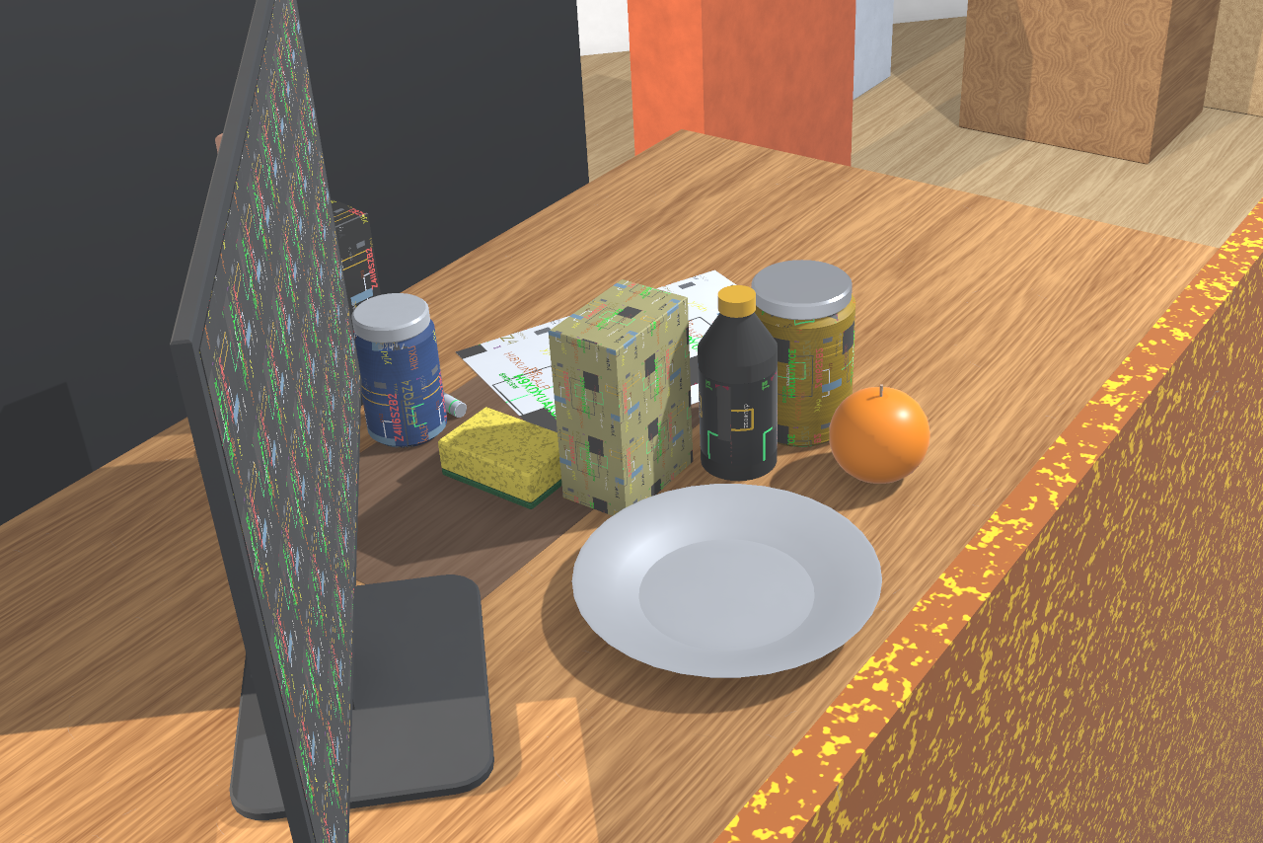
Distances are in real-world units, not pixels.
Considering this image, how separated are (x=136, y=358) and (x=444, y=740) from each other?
70.0 cm

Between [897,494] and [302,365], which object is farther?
[897,494]

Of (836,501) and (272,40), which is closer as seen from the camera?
(272,40)

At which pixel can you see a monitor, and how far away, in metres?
(302, 486), 0.803 metres

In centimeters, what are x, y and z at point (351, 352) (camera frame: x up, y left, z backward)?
(5.4, 22.2, -118.5)

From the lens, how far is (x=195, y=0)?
144.1 cm

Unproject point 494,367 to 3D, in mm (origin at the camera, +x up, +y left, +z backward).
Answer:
(51, 129, -1410)

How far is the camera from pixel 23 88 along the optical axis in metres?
1.319

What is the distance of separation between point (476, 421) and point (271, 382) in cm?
53.3

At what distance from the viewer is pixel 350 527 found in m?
1.025

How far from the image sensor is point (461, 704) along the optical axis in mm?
1011

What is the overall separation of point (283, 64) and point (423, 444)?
43.7 centimetres

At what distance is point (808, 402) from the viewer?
48.85 inches

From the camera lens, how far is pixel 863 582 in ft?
3.564

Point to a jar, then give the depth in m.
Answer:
(808, 344), 1.211 m

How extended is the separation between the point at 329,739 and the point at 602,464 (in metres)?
0.431

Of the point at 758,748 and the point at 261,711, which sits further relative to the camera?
the point at 758,748

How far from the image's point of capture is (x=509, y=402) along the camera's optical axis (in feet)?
4.448

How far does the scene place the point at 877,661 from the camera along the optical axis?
52.3 cm
